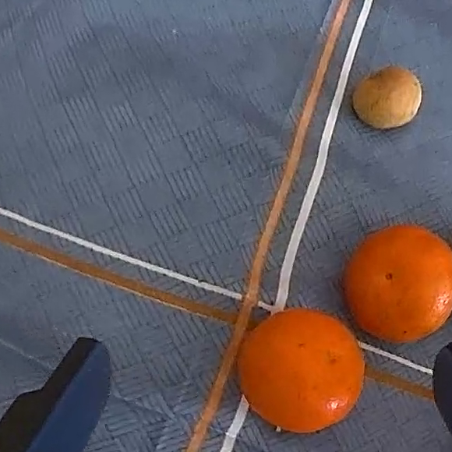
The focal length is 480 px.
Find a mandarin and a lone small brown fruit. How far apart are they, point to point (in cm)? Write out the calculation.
Mandarin: pixel (301, 369), depth ~ 12.1 cm
Lone small brown fruit: pixel (386, 97), depth ~ 17.0 cm
Difference in the image plane ~ 9.1 cm
Depth difference = 17.0 - 12.1 = 4.9 cm
Straight-line distance = sqrt(difference in the image plane**2 + depth difference**2) = sqrt(9.1**2 + 4.9**2) = 10.3 cm
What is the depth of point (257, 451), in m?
0.136
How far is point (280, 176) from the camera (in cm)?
16.6
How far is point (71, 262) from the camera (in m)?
0.144
